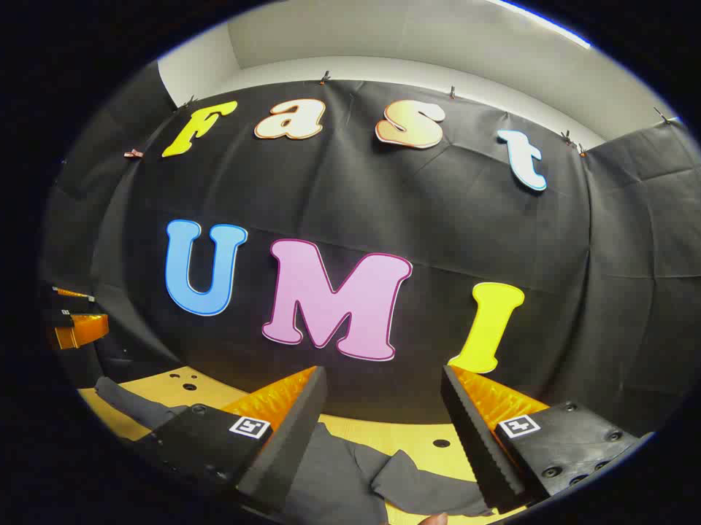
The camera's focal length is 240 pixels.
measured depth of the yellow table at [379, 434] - 52.0 centimetres
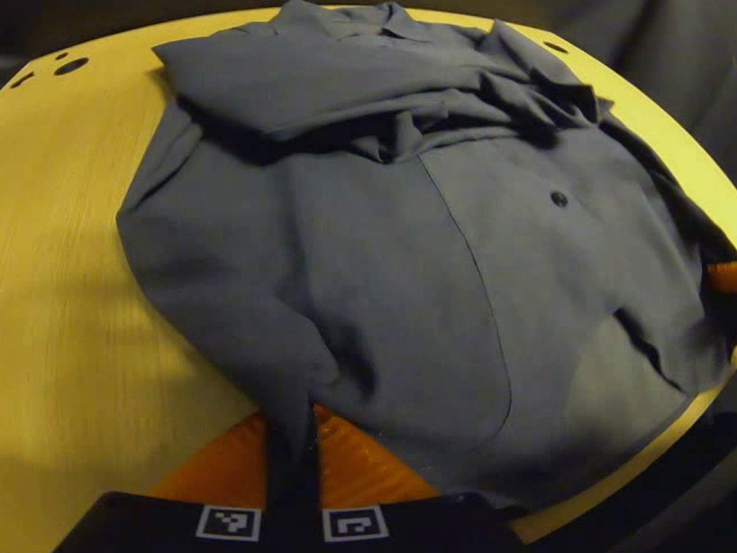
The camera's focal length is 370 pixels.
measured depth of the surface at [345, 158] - 21.2 centimetres
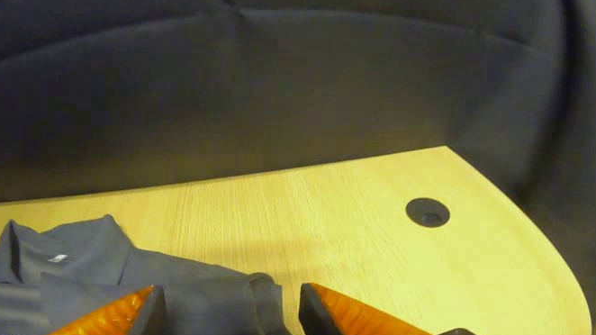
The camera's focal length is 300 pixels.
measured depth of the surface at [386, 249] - 26.6 centimetres
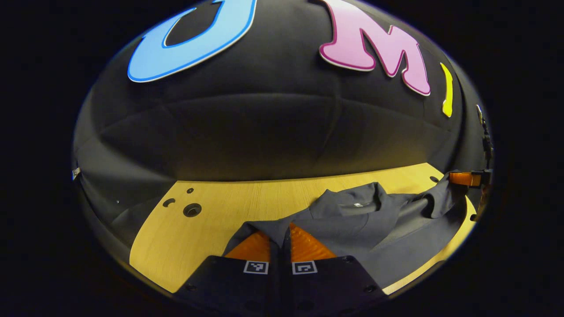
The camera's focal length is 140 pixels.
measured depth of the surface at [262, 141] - 27.9 centimetres
